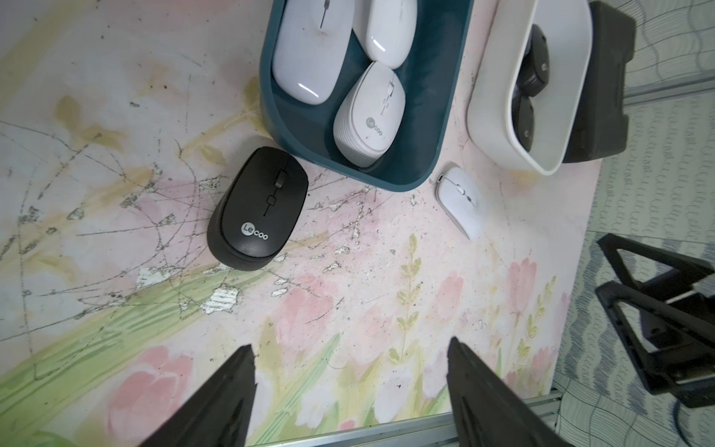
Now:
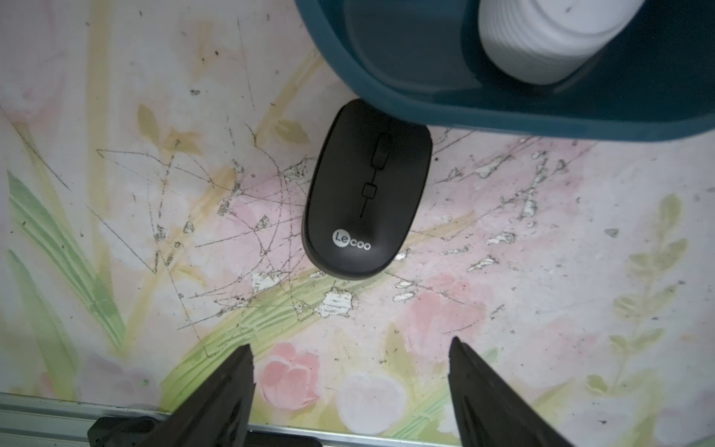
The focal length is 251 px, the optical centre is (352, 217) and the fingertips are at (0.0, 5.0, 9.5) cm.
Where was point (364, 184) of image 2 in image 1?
[268, 195]
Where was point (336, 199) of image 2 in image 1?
[248, 201]
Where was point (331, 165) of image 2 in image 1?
[247, 180]
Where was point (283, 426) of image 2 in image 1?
out of view
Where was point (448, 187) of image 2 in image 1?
[314, 213]
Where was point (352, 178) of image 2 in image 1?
[261, 190]
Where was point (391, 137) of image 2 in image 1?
[286, 173]
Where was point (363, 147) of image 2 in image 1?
[269, 174]
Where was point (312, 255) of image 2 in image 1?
[219, 244]
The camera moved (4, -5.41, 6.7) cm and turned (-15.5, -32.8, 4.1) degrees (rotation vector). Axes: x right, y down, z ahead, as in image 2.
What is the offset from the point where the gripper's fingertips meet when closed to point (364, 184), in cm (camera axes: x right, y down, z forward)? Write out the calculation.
Same point in image 1: (268, 195)
Lens distortion: small
Corrected for the turn = (268, 195) rotated by (15.5, 32.8, -4.1) degrees = (412, 124)
Shift in y = 124 - 184 = -60 px
Pixels from centre = 124 - 217 = -93 px
Depth = (focal length × move down - pixels from centre × move ahead) / shift = (251 × (-5.41) - (-93) × 6.7) / (-60) = (-1357.91 - (-623.1)) / (-60) = -734.81 / (-60) = 12.2 cm
Right of the camera = (x - centre x) × depth / focal length = (364 - 352) × 12.2 / 251 = 0.6 cm
Down from the camera = (y - centre y) × depth / focal length = (184 - 217) × 12.2 / 251 = -1.6 cm
From the fingertips = (right, down, depth) - fingertips = (0.6, -1.6, 12.2) - (0.0, 5.0, 9.5) = (0.6, -6.6, 2.7) cm
Would closing now pinch that exact spot? no
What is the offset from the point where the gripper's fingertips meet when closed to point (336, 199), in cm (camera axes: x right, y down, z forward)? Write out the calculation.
Same point in image 1: (248, 201)
Lens distortion: small
Corrected for the turn = (248, 201) rotated by (15.5, 32.8, -4.1) degrees = (394, 134)
Shift in y = 134 - 199 = -65 px
Pixels from centre = 134 - 217 = -83 px
Depth = (focal length × move down - pixels from centre × move ahead) / shift = (251 × (-5.41) - (-83) × 6.7) / (-65) = (-1357.91 - (-556.1)) / (-65) = -801.81 / (-65) = 12.3 cm
Right of the camera = (x - centre x) × depth / focal length = (336 - 352) × 12.3 / 251 = -0.8 cm
Down from the camera = (y - centre y) × depth / focal length = (199 - 217) × 12.3 / 251 = -0.9 cm
From the fingertips = (right, down, depth) - fingertips = (-0.8, -0.9, 12.3) - (0.0, 5.0, 9.5) = (-0.8, -5.9, 2.8) cm
Would closing now pinch that exact spot? no
